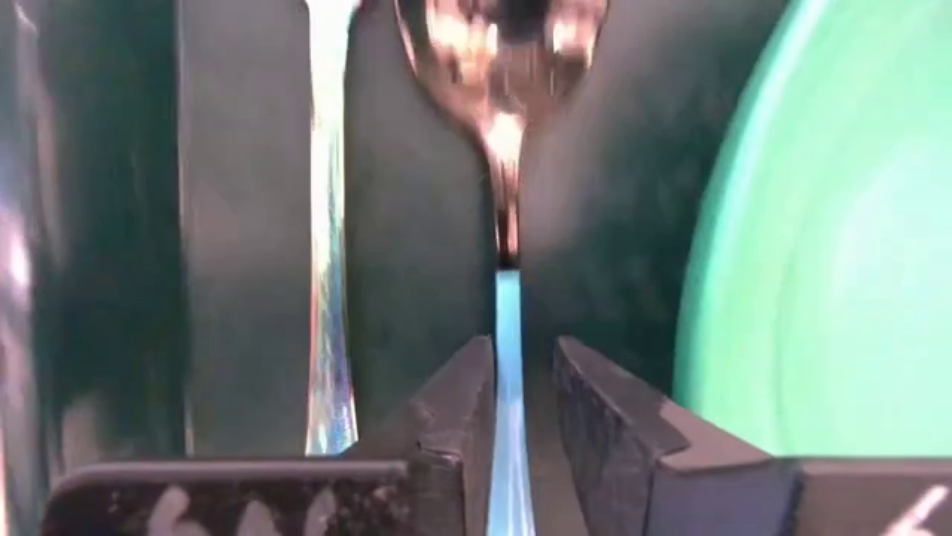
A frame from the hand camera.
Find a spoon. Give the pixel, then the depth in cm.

x=503, y=90, 9.7 cm

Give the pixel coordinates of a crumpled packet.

I don't see a crumpled packet.

